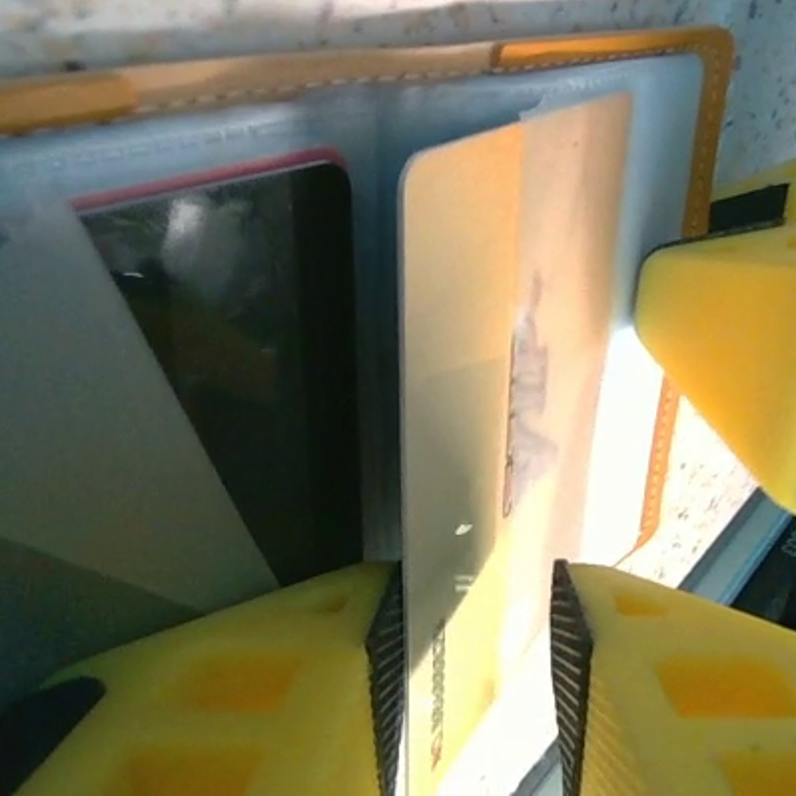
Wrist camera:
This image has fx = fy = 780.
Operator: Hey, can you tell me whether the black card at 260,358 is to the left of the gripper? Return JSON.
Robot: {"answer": true}
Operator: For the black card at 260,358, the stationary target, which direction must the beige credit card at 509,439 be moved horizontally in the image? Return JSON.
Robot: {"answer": "left"}
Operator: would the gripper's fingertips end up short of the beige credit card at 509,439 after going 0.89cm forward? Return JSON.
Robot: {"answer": true}
